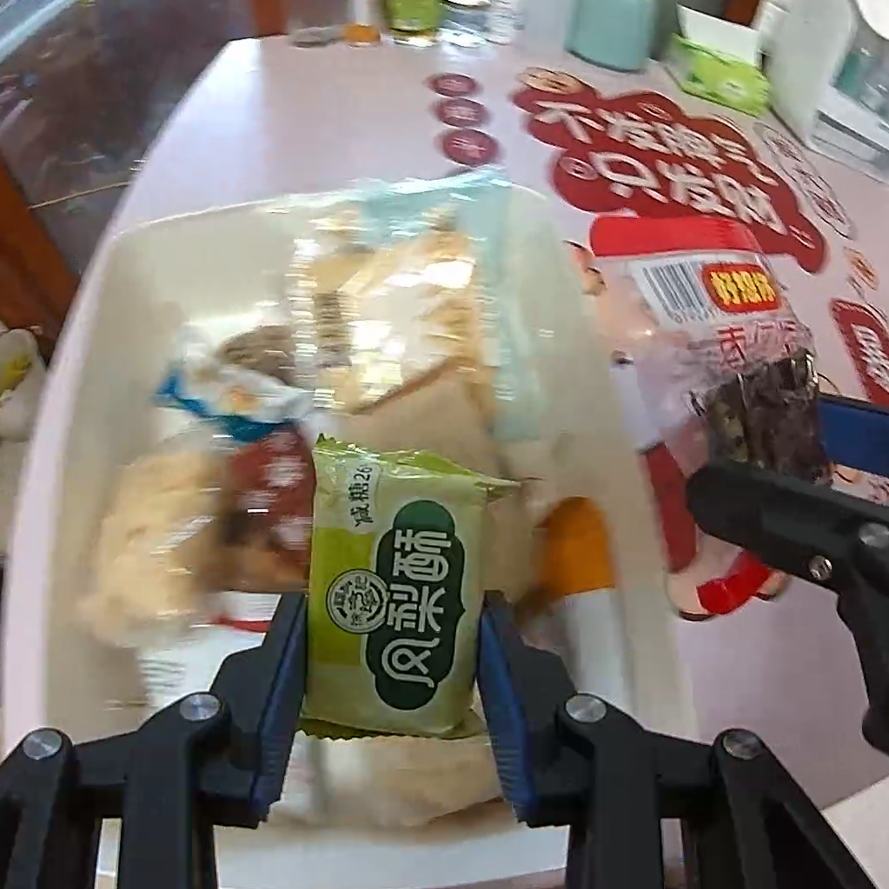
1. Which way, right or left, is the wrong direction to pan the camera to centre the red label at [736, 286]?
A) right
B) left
B) left
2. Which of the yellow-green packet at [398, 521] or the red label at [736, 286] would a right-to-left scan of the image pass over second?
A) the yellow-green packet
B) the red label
A) the yellow-green packet
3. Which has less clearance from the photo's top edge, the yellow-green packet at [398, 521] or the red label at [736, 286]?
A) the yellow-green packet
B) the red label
B) the red label
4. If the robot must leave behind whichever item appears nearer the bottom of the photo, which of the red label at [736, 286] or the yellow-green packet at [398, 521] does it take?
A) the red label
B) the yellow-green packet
A) the red label
